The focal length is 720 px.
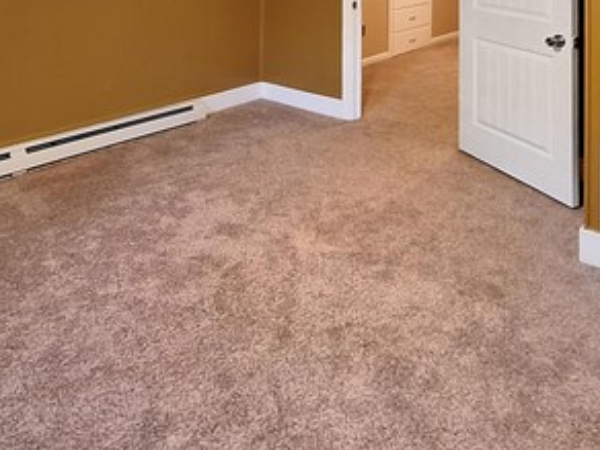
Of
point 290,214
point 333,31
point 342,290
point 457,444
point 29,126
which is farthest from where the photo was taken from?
point 333,31

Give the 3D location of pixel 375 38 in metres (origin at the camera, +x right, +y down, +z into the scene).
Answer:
(0.81, -2.01, 7.60)

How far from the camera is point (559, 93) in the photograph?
3.78 meters

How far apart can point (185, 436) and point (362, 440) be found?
20.1 inches

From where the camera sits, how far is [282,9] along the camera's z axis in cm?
580

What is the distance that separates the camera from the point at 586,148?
319 centimetres

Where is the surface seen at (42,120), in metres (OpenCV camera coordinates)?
(-1.66, -0.68, 4.62)

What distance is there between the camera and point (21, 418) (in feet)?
7.40

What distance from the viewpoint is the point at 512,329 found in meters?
2.73

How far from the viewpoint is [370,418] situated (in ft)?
7.38

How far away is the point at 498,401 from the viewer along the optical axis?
7.60 feet

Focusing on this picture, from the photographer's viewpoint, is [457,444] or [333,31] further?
[333,31]

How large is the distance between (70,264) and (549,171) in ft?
8.30

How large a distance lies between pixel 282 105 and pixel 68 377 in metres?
3.89

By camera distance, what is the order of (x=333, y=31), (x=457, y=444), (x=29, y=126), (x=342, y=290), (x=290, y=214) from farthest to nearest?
1. (x=333, y=31)
2. (x=29, y=126)
3. (x=290, y=214)
4. (x=342, y=290)
5. (x=457, y=444)

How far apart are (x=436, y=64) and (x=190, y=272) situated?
5163mm

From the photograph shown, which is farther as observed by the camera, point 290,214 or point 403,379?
point 290,214

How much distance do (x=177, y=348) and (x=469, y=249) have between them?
148cm

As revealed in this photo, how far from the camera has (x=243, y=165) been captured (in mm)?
4574

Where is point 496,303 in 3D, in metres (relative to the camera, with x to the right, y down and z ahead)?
(0.78, 0.30, 2.92)

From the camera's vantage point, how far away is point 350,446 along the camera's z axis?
2.13 m

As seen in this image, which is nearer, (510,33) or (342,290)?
(342,290)

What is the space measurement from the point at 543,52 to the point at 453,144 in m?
1.20
